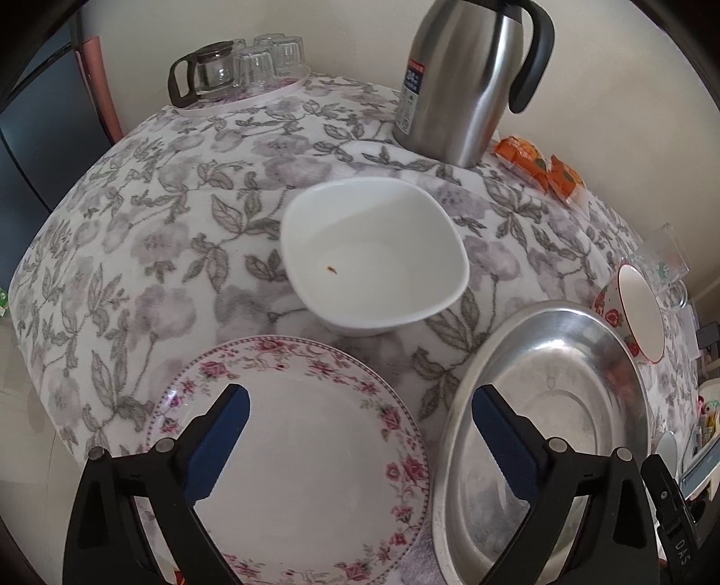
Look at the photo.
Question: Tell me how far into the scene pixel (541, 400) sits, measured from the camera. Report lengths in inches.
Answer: about 6.4 inches

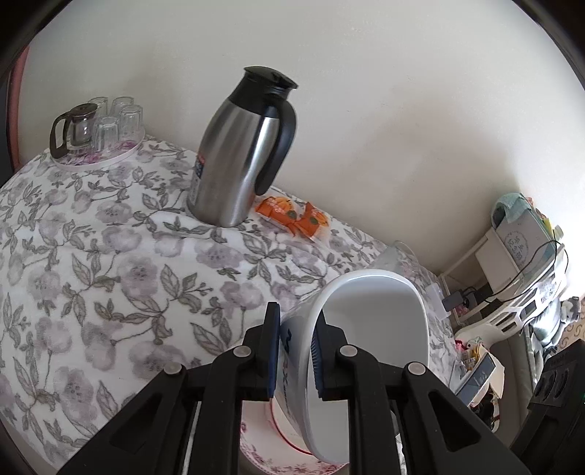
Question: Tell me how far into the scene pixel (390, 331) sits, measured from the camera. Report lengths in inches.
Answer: about 6.0 inches

